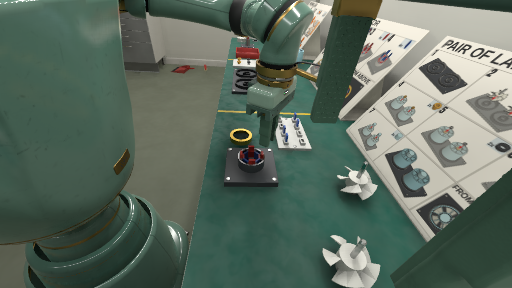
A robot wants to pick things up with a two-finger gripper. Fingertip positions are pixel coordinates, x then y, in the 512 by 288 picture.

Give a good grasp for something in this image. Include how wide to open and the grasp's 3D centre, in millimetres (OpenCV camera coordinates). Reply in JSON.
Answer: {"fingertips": [[225, 137], [256, 138]], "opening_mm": 80, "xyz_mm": [-39, -15, 548]}

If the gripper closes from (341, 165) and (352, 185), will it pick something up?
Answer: No

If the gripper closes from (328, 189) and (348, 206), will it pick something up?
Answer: No

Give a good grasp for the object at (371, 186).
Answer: [[344, 170], [368, 169]]

